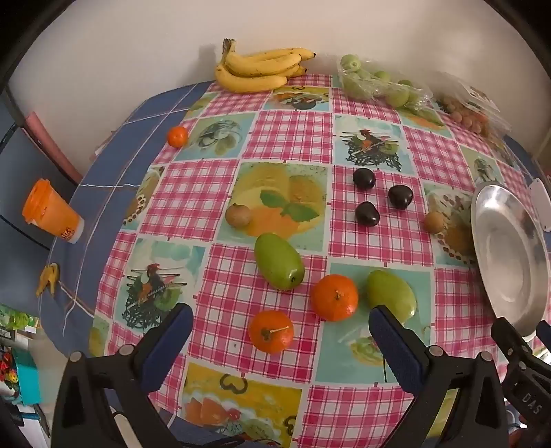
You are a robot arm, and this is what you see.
> In top-left-origin pixel coordinates, is the y of the small orange seen at (x=333, y=294) minus the y of the brown round fruit seen at (x=238, y=215) negative or positive?
positive
> From the camera's view, which side of the brown round fruit seen at (x=238, y=215) should I push, left or right, to slide it toward the small orange seen at (x=333, y=294)?
left
> When the small orange seen at (x=333, y=294) is spotted after the brown round fruit seen at (x=238, y=215) during a straight side-to-side glance across the photo, toward which side, left or right, is the glance moving?
right
> If the screen darkens row by row starting at the bottom, which of the brown round fruit seen at (x=238, y=215) or the small orange seen at (x=333, y=294) goes dark first?
the small orange
